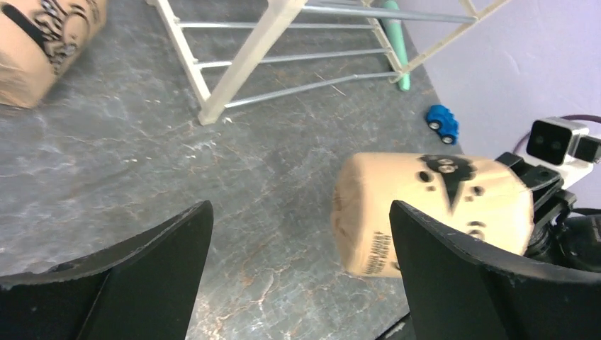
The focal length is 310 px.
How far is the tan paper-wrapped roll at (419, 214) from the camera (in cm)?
22.0
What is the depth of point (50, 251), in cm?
25.2
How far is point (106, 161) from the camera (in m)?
0.298
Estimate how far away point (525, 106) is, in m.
0.661
